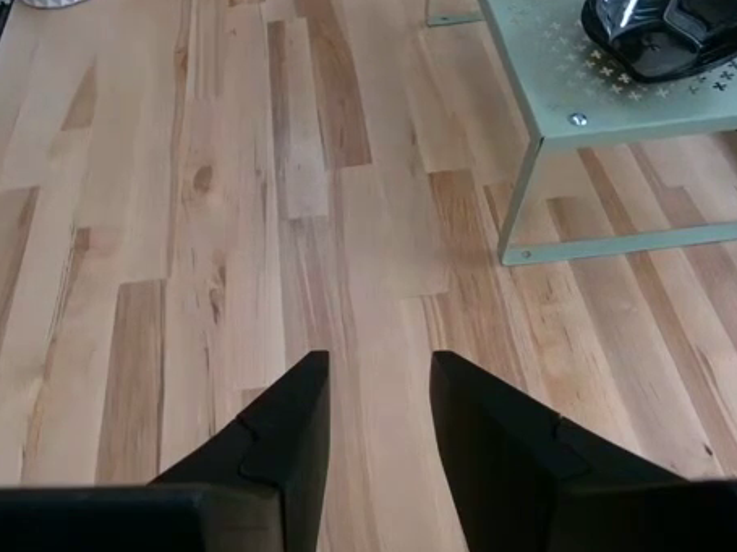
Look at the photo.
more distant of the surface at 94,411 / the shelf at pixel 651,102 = surface at 94,411
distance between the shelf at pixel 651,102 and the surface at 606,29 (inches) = 1.9
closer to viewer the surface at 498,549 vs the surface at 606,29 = surface at 498,549
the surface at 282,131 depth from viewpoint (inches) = 19.2
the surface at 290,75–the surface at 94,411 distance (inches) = 14.3
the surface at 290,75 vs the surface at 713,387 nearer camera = surface at 713,387
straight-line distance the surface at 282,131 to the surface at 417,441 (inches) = 11.9
